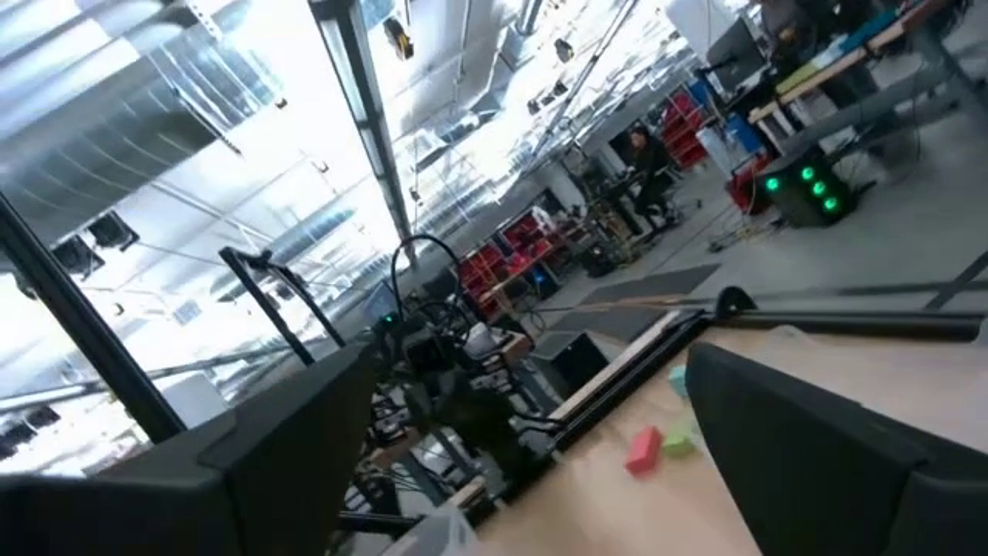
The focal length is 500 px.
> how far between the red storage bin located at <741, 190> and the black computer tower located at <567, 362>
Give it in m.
2.925m
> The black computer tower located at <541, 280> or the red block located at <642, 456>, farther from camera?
The black computer tower
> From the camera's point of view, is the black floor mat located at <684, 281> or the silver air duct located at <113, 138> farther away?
The black floor mat
